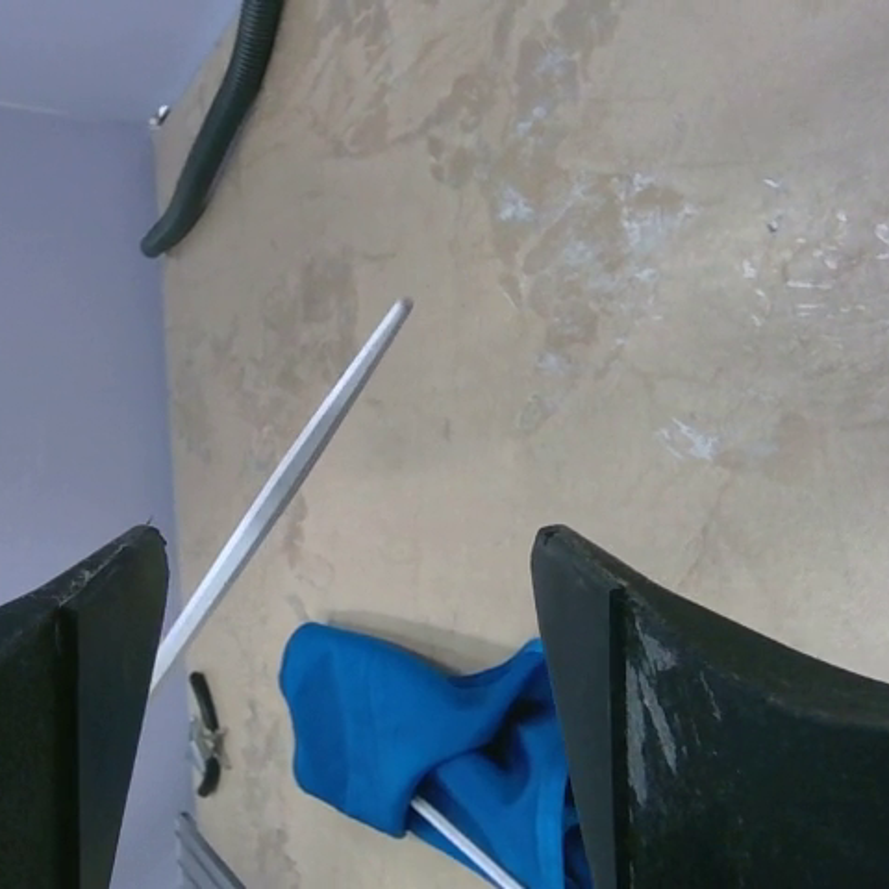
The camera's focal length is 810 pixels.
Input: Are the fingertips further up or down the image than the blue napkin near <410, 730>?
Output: up
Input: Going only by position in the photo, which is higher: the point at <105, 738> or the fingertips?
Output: the fingertips
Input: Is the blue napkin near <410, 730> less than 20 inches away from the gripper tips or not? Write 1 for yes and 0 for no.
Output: 1
